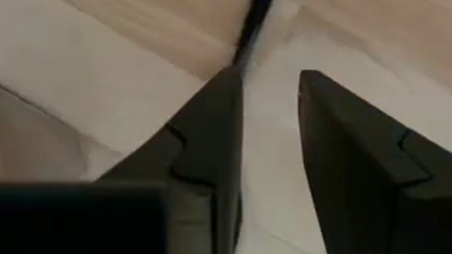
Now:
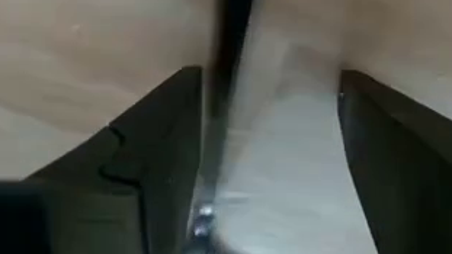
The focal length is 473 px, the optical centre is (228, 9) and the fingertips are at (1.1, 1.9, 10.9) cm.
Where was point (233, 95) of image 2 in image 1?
[254, 43]
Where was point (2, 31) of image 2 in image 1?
out of view
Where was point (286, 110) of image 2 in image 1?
[288, 54]
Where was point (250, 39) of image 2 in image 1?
[274, 0]
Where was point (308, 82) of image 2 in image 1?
[308, 36]
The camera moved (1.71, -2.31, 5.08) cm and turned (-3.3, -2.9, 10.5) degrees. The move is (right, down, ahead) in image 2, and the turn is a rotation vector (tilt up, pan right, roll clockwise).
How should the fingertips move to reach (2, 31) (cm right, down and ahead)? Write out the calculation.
Match in image 1: out of view, so can't triangulate
Depth by eye ≈ 11.2 cm
Right of the camera = (x − centre x) × depth / focal length = (2 − 228) × 11.2 / 473 = -5.4 cm
Down from the camera = (y − centre y) × depth / focal length = (31 − 9) × 11.2 / 473 = 0.5 cm
From the fingertips = (right, down, depth) − fingertips = (-5.4, 0.5, 11.2) − (1.1, 1.9, 10.9) = (-6.5, -1.4, 0.3) cm
If I closed now, would that point be between the fingertips? no
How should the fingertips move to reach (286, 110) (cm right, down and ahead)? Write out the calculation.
Match in image 1: (288, 54)
Lens distortion: small
Corrected for the turn = (288, 54) rotated by (3.3, 2.9, -10.5) degrees = (317, 13)
Shift in y = 13 − 110 = -97 px
Pixels from centre = 13 − 9 = 4 px
Depth = (focal length × move down − pixels from centre × move ahead) / shift = (473 × (-2.31) − 4 × 5.08) / (-97) = (-1092.63 − 20.32) / (-97) = -1112.95 / (-97) = 11.5 cm
Right of the camera = (x − centre x) × depth / focal length = (286 − 228) × 11.5 / 473 = 1.4 cm
Down from the camera = (y − centre y) × depth / focal length = (110 − 9) × 11.5 / 473 = 2.5 cm
From the fingertips = (right, down, depth) − fingertips = (1.4, 2.5, 11.5) − (1.1, 1.9, 10.9) = (0.3, 0.6, 0.6) cm
If I closed now, would that point be between the fingertips? yes
